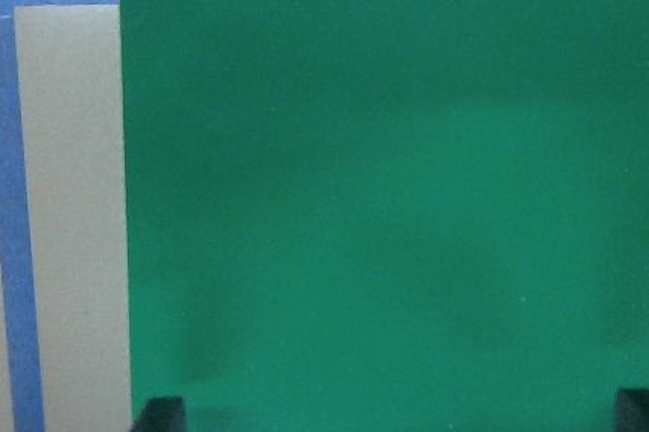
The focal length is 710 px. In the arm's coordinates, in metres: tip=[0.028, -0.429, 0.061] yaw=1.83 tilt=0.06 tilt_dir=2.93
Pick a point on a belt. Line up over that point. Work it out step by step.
Belt: at (464, 95)
Going straight down, the gripper lands at: (395, 409)
Gap right in the picture ≈ 0.016 m
Gap up in the picture ≈ 0.070 m
Picture right, in the arm's axes = (cos(yaw), sin(yaw)) = (cos(1.83), sin(1.83)) = (-0.256, 0.967)
Picture up, in the arm's axes = (-sin(yaw), cos(yaw)) = (-0.967, -0.256)
Move = gap right · picture right + gap up · picture up = 0.016 · (-0.256, 0.967) + 0.070 · (-0.967, -0.256) = (-0.072, -0.002) m
Goal = tip + move = (0.028, -0.429) + (-0.072, -0.002) = (-0.044, -0.431) m
Distance to move = √((-0.072)² + (-0.002)²) = 0.072 m
Lined up before moving (within 0.02 m)? 0.072 ≥ 0.02, so no
